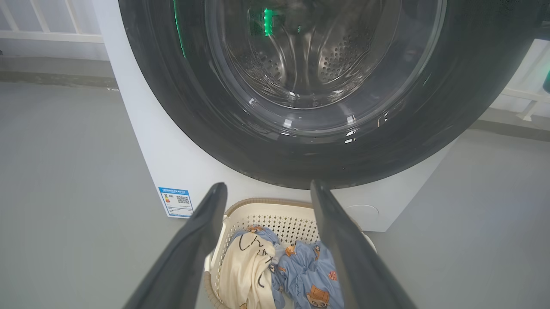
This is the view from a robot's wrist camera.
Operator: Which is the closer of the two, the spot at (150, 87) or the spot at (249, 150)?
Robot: the spot at (150, 87)
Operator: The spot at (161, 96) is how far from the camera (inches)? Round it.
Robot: 12 inches
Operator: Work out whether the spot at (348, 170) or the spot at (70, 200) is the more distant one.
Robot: the spot at (70, 200)
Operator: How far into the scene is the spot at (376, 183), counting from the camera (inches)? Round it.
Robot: 17 inches
